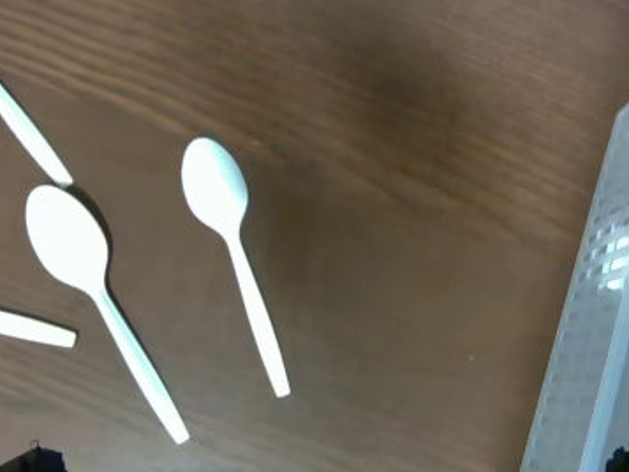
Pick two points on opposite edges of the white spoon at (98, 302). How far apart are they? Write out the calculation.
Physical span: about 14.8 cm
Edge pixels: (41, 187), (153, 411)
Span in the image = sqrt((153 - 41)^2 + (411 - 187)^2) = 250 px
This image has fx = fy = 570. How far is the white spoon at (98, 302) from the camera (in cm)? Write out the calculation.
Distance = focal length * physical span / span in the image = 570 * 14.8 / 250 = 33.7 cm
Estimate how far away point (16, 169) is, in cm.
34.4
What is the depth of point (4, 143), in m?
0.346
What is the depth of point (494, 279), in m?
0.373
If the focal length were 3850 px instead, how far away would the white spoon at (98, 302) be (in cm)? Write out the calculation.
Distance = focal length * physical span / span in the image = 3850 * 14.8 / 250 = 227.9 cm
